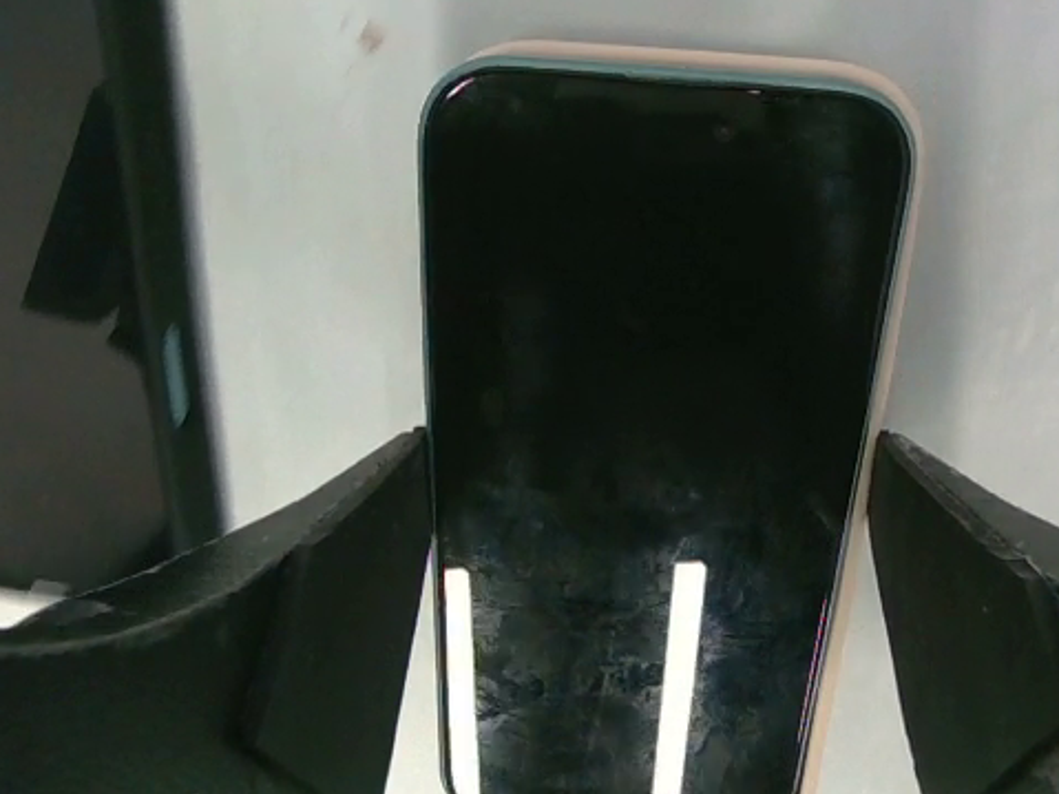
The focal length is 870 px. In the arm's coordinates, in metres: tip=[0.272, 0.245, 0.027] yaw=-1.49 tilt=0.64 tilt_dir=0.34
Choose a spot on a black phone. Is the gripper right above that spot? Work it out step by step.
Black phone: at (82, 478)
Spot straight below the gripper: (652, 455)
Offset right in the image ~ -0.117 m
Offset up in the image ~ -0.013 m
Image right, in the arm's axes = (cos(yaw), sin(yaw)) = (cos(-1.49), sin(-1.49)) = (0.081, -0.997)
Image up, in the arm's axes = (-sin(yaw), cos(yaw)) = (0.997, 0.081)
Move = offset right * image right + offset up * image up = -0.117 * (0.081, -0.997) + (-0.013) * (0.997, 0.081) = (-0.022, 0.116) m
New position = tip + move = (0.272, 0.245) + (-0.022, 0.116) = (0.250, 0.361) m
Length of the move = sqrt((-0.022)**2 + 0.116**2) = 0.118 m
Lined up (within 0.02 m)? 0.118 >= 0.02, so no
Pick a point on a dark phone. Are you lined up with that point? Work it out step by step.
Dark phone: at (662, 251)
Spot straight below the gripper: (652, 455)
Offset right in the image ~ 0.003 m
Offset up in the image ~ 0.036 m
Image right, in the arm's axes = (cos(yaw), sin(yaw)) = (cos(-1.49), sin(-1.49)) = (0.081, -0.997)
Image up, in the arm's axes = (-sin(yaw), cos(yaw)) = (0.997, 0.081)
Move = offset right * image right + offset up * image up = 0.003 * (0.081, -0.997) + 0.036 * (0.997, 0.081) = (0.036, 0.000) m
New position = tip + move = (0.272, 0.245) + (0.036, 0.000) = (0.308, 0.245) m
Length of the move = sqrt(0.036**2 + 0.000**2) = 0.036 m
Lined up (within 0.02 m)? 0.036 >= 0.02, so no
